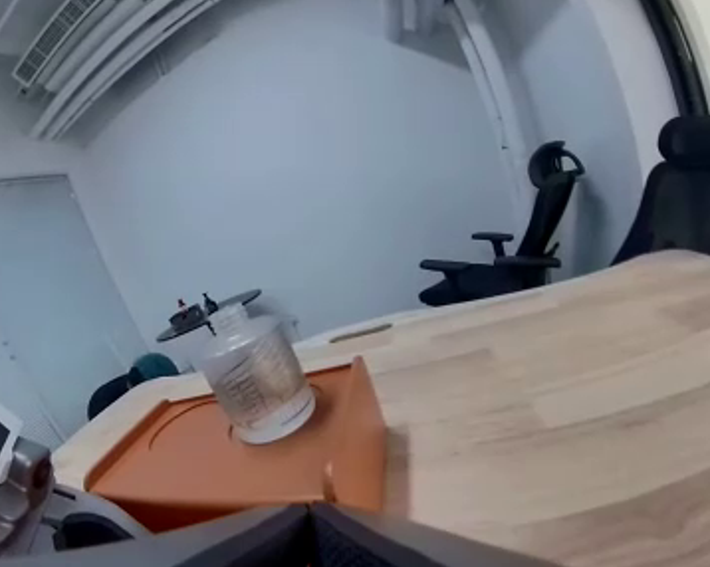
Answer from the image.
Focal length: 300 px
Prompt: How far into the scene is pixel (467, 199), counting from the camera? Answer in meters. Leave out the unit.
Response: 1.97

Prompt: Compute the depth of the jar at pixel (252, 367) in camera coordinates. Answer in meters. Leave out the unit.
Response: 0.18

Prompt: Which one is farther, camera-wise: pixel (177, 427) or pixel (215, 104)?
Response: pixel (215, 104)

